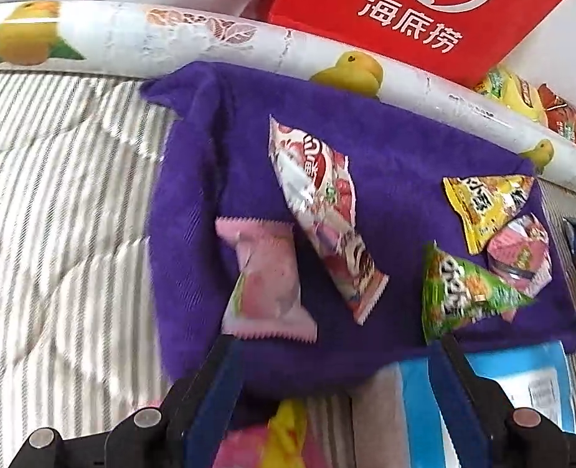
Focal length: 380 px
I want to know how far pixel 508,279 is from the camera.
~273 mm

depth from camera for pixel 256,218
~242 mm

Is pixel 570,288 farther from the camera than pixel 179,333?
Yes

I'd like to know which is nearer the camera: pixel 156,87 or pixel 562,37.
Pixel 156,87

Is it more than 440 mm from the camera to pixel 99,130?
No

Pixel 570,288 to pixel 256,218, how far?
~366 mm

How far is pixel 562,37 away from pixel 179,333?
~584 mm

